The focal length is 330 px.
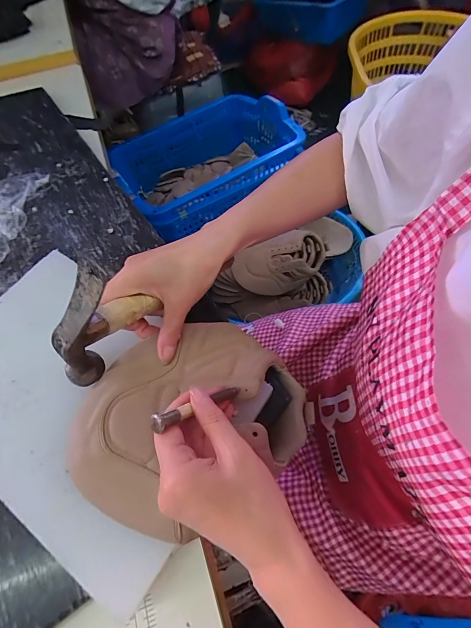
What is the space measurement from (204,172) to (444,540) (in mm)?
1056

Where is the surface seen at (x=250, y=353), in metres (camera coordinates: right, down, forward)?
(0.014, 0.037, 0.305)

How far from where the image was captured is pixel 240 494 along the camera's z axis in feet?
0.65

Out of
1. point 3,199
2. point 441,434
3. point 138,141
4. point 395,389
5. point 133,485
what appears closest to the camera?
point 441,434

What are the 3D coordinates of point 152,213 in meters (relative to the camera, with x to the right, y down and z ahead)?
(-0.202, -0.243, 0.789)

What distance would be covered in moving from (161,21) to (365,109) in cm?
79.8

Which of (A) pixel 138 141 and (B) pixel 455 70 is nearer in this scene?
(B) pixel 455 70

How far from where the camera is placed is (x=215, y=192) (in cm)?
84.1

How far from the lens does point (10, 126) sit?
1.667 ft

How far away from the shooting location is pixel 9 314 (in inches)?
13.14

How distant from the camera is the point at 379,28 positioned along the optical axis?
3.255ft

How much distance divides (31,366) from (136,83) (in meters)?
0.94

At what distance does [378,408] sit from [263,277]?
1.950 ft

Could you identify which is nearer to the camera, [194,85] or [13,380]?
[13,380]

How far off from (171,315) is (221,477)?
0.14 metres

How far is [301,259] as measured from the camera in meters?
0.80

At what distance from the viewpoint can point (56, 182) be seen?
0.46 meters

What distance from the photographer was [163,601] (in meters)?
0.25

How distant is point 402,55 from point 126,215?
3.882 feet

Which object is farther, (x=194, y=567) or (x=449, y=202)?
(x=194, y=567)

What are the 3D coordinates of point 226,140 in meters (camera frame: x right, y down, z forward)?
(-0.028, -0.562, 1.053)

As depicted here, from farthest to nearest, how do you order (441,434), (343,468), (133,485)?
(343,468), (133,485), (441,434)

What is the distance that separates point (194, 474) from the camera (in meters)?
0.20
